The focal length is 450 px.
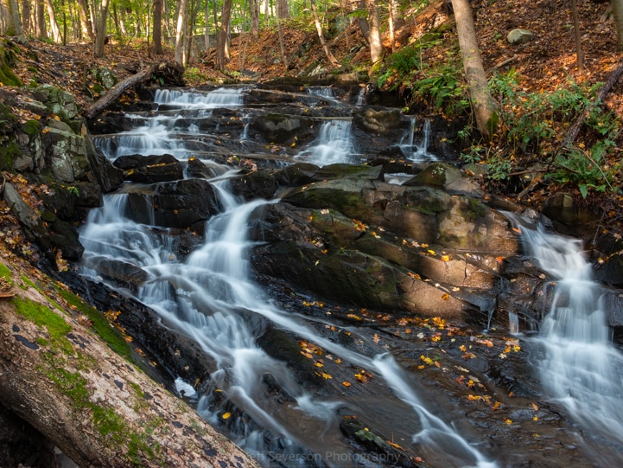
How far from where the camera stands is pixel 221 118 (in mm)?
13312

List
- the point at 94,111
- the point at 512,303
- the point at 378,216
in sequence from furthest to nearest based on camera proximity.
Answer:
the point at 94,111
the point at 378,216
the point at 512,303

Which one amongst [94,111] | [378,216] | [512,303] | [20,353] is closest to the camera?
[20,353]

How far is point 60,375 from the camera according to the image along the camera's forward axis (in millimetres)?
2887

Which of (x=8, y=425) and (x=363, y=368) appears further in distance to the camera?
(x=363, y=368)

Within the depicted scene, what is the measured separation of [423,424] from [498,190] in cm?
581

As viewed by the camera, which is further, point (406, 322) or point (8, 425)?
point (406, 322)

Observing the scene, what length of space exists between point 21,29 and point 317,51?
12344mm

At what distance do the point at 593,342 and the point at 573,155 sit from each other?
370 centimetres

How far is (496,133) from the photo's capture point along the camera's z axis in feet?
33.4

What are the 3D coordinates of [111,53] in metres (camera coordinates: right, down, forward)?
(-8.80, -7.97, 20.25)

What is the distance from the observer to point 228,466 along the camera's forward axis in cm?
270

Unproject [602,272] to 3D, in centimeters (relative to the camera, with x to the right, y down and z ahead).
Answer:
(467, 62, 718)

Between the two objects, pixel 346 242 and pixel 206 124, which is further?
pixel 206 124

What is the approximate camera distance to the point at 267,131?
1280 centimetres

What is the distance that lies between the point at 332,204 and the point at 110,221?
13.5 ft

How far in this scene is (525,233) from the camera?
807cm

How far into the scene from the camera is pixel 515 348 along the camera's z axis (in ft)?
21.0

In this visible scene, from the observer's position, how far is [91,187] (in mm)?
8254

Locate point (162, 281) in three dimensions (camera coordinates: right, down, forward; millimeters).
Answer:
(-2247, 719, 6949)

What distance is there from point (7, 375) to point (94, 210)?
591 centimetres

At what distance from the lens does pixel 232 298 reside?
7364 millimetres

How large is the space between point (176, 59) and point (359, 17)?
792 cm
